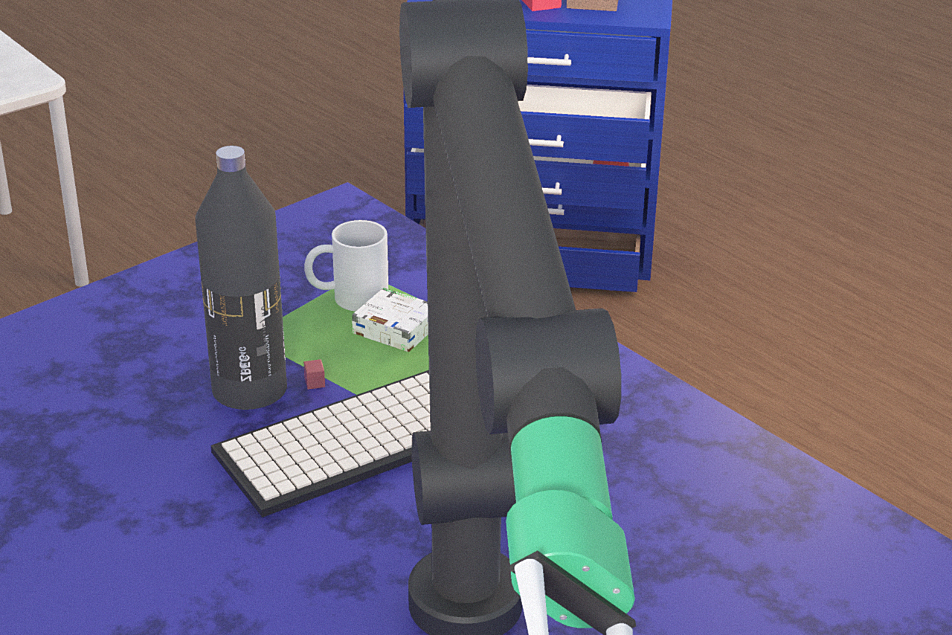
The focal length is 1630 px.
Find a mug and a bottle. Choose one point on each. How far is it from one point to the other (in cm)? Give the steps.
Mug: at (354, 263), depth ≈ 202.4 cm
Bottle: at (241, 288), depth ≈ 179.7 cm
Difference across the image ≈ 11.3 cm
Depth difference = 202.4 - 179.7 = 22.7 cm
Total distance = sqrt(difference across the image^2 + depth difference^2) = sqrt(11.3^2 + 22.7^2) = 25.4 cm
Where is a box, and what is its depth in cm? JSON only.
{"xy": [393, 320], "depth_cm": 199.5}
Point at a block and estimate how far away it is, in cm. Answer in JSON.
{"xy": [314, 374], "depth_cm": 191.0}
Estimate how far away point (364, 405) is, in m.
1.872
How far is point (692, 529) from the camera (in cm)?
171.7
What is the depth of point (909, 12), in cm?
469.7
